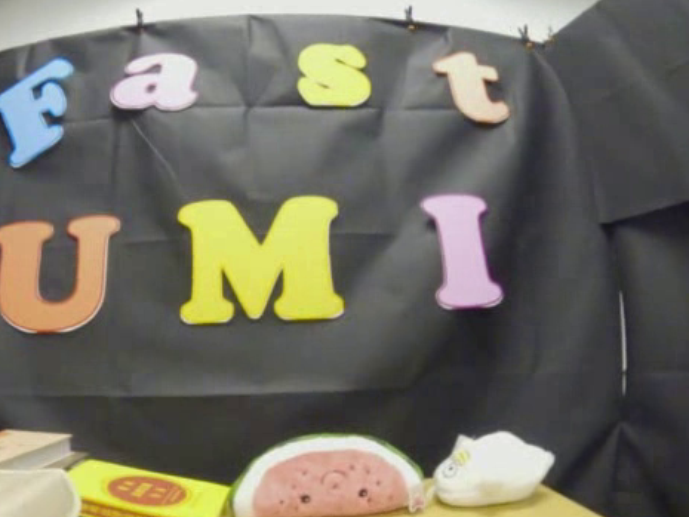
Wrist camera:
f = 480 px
From the lens, the yellow box at x=147, y=498 is about 56.3 centimeters away.
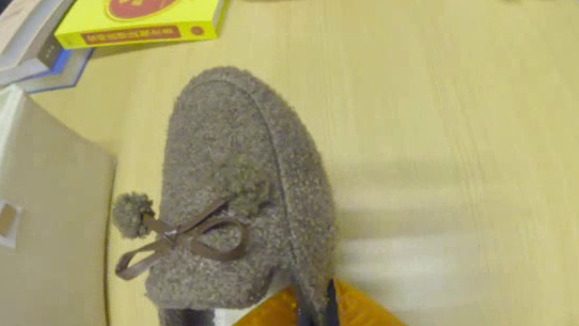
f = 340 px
From the lens, the table at x=495, y=106 is about 31.9 centimeters away.
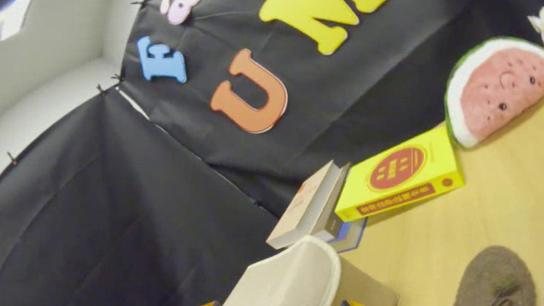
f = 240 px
From the lens, the yellow book at x=401, y=180 is about 39.5 centimeters away.
